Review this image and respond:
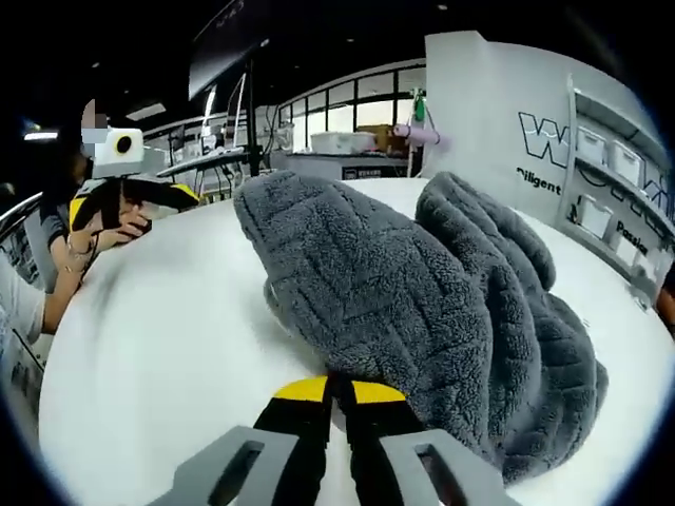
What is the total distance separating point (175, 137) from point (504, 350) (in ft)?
11.736

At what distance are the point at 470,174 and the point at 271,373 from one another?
2.580 m

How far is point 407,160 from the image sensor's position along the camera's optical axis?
2253 millimetres

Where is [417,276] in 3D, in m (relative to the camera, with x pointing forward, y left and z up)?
(0.091, -0.033, -0.002)

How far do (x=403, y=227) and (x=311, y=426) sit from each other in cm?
9.3

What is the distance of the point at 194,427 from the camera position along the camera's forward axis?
0.084 metres

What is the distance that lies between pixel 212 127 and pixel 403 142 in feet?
20.273

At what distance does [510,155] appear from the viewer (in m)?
1.510

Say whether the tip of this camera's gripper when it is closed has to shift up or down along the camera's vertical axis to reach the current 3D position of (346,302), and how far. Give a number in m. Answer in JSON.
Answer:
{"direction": "up", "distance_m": 0.042}

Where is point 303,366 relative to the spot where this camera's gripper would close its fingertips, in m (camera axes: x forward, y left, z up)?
(0.004, 0.034, -0.005)

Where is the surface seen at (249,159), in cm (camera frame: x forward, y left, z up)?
(65.6, 30.9, 38.9)

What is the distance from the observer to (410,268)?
0.302ft

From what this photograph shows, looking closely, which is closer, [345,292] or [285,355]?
[345,292]

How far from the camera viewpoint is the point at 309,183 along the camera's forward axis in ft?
0.344

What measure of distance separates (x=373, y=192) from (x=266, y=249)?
0.497m

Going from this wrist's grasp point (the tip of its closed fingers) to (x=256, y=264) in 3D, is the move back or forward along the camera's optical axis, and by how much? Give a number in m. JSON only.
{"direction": "forward", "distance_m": 0.109}

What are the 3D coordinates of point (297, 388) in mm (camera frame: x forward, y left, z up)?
(90, 19, -53)

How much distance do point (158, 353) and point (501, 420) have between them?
0.723ft

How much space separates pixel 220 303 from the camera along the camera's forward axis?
0.179m

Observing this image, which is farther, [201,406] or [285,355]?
[285,355]

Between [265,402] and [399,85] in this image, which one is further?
[399,85]

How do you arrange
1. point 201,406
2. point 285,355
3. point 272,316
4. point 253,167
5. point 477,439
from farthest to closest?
point 253,167
point 272,316
point 285,355
point 201,406
point 477,439

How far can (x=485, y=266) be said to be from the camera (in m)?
0.097

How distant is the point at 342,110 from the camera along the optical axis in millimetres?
3815

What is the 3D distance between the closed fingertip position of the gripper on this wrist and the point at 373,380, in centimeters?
3.7

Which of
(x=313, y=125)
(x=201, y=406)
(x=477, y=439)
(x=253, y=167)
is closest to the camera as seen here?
(x=477, y=439)

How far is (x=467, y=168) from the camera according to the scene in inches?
75.62
